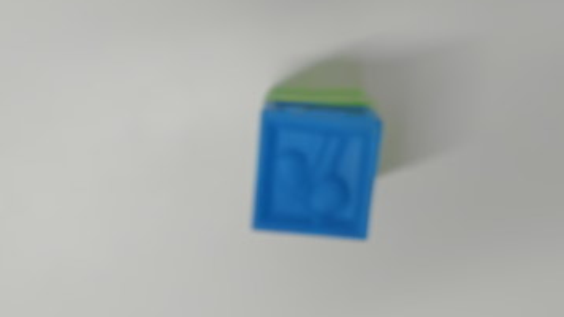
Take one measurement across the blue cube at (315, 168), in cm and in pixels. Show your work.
Real size ~ 5.2 cm
Edges: (259, 163), (376, 174)
Size in pixels = sqrt((376 - 259)**2 + (174 - 163)**2) = 118 px
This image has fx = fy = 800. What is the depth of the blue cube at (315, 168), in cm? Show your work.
Distance from the camera = focal length * real size / size in pixels = 800 * 5.2 / 118 = 35.3 cm
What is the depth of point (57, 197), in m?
0.471
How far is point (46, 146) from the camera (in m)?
0.463
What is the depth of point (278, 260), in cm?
48.0
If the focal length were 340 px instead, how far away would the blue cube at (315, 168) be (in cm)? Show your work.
Distance from the camera = focal length * real size / size in pixels = 340 * 5.2 / 118 = 15.0 cm
